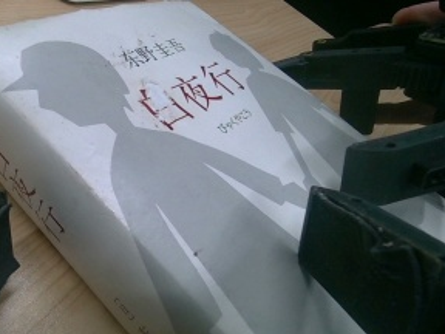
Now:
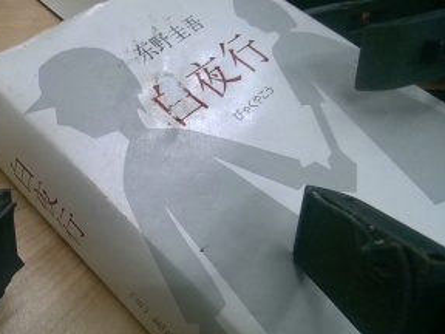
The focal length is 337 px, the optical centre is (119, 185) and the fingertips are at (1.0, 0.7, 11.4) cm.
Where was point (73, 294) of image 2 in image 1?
[51, 296]
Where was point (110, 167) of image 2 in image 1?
[96, 158]
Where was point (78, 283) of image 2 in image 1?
[57, 284]
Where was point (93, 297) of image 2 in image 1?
[74, 299]
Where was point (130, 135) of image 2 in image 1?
[118, 129]
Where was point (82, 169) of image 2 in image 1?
[65, 156]
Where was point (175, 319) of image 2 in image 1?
[164, 330]
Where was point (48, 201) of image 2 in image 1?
[25, 192]
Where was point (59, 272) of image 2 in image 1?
[37, 271]
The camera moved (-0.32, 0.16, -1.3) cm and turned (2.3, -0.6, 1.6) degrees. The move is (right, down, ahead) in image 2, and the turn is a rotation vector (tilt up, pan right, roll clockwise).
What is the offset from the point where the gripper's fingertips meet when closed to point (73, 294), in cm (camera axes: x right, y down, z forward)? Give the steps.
In image 1: (51, 296)
Lens distortion: small
With the camera's turn undone = (51, 296) rotated by (-2.3, 0.6, -1.6) degrees = (57, 313)
Disparity in y = 313 - 294 = 19 px
Pixels from centre = 313 - 185 = 128 px
Depth = (focal length * move down - pixels from centre * move ahead) / disparity = (337 * 0.16 - 128 * (-1.3)) / 19 = (53.92 - (-166.4)) / 19 = 220.32 / 19 = 11.6 cm
Right of the camera = (x - centre x) * depth / focal length = (73 - 119) * 11.6 / 337 = -1.6 cm
Down from the camera = (y - centre y) * depth / focal length = (294 - 185) * 11.6 / 337 = 3.8 cm
Offset = (right, down, depth) - fingertips = (-1.6, 3.8, 11.6) - (1.0, 0.7, 11.4) = (-2.6, 3.1, 0.2) cm
Would closing now pinch that exact spot? no
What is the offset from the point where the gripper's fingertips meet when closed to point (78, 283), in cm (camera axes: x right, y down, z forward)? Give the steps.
In image 1: (57, 284)
Lens distortion: small
With the camera's turn undone = (57, 284) rotated by (-2.3, 0.6, -1.6) degrees = (63, 300)
Disparity in y = 300 - 283 = 17 px
Pixels from centre = 300 - 185 = 115 px
Depth = (focal length * move down - pixels from centre * move ahead) / disparity = (337 * 0.16 - 115 * (-1.3)) / 17 = (53.92 - (-149.5)) / 17 = 203.42 / 17 = 12.0 cm
Right of the camera = (x - centre x) * depth / focal length = (78 - 119) * 12.0 / 337 = -1.5 cm
Down from the camera = (y - centre y) * depth / focal length = (283 - 185) * 12.0 / 337 = 3.5 cm
Offset = (right, down, depth) - fingertips = (-1.5, 3.5, 12.0) - (1.0, 0.7, 11.4) = (-2.5, 2.8, 0.6) cm
Would closing now pinch that exact spot? no
